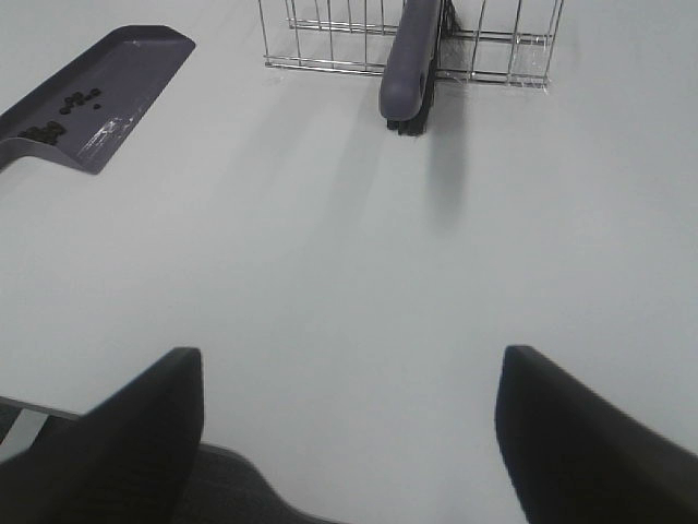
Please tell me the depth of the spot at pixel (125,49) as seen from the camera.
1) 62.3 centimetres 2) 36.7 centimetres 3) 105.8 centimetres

1)

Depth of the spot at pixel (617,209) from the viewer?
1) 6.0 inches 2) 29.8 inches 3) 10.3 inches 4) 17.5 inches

4)

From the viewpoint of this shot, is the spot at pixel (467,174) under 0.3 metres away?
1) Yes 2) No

2)

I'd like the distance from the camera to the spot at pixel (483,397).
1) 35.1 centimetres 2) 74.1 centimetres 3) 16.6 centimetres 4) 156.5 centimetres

1)

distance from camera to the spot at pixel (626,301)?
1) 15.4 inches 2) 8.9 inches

1)

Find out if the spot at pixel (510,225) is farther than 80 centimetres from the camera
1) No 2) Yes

1)

